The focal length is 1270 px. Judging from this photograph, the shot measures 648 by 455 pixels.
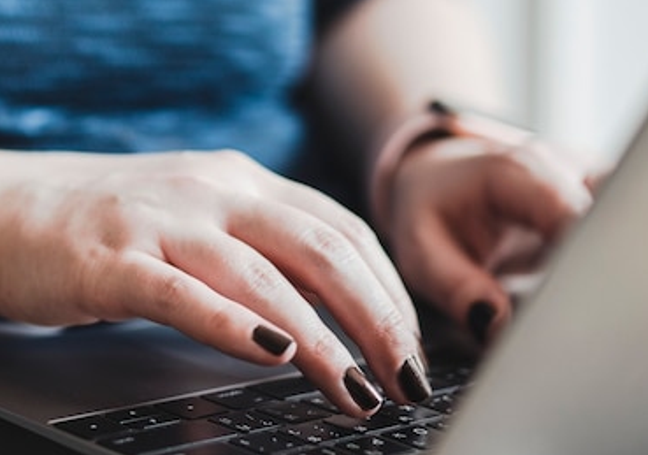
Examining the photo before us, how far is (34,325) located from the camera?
22.4 inches

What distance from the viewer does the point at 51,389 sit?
0.49 metres

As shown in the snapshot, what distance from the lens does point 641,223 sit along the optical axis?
1.03ft

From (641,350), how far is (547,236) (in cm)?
34

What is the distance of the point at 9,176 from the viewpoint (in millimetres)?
552

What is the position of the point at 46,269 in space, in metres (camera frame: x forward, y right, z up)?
(0.51, -0.11, -0.02)

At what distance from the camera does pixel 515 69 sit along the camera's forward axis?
71.4 inches

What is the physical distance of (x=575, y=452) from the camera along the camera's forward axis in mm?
348

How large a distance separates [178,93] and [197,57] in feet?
0.09

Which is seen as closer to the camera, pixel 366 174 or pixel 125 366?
pixel 125 366

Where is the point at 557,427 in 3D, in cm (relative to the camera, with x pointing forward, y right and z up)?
(33, 6, -5)

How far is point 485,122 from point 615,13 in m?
1.02

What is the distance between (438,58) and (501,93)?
4.3 inches

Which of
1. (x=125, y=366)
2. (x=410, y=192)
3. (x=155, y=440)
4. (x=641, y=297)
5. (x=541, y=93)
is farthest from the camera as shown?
(x=541, y=93)

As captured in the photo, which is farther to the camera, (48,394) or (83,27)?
(83,27)

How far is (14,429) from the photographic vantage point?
19.4 inches

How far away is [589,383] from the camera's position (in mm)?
330

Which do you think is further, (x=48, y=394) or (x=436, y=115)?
(x=436, y=115)

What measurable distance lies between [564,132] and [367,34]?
0.88 m

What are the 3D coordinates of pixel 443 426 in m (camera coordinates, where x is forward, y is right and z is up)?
(0.45, 0.04, -0.07)

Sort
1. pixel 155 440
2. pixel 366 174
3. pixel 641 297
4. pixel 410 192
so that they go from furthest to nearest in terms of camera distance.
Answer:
1. pixel 366 174
2. pixel 410 192
3. pixel 155 440
4. pixel 641 297

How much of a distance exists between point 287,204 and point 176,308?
0.08 metres

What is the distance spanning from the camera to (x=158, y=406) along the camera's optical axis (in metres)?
0.46
